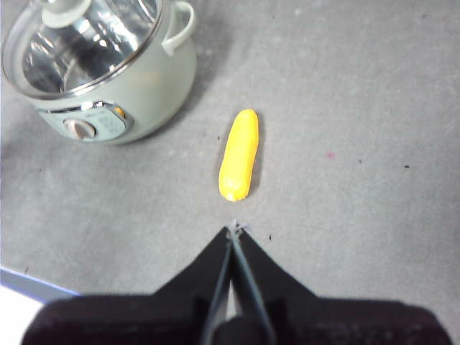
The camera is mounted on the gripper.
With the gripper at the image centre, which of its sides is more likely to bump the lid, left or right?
left

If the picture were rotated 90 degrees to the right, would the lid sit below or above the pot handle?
above

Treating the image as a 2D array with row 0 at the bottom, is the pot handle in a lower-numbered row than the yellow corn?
no

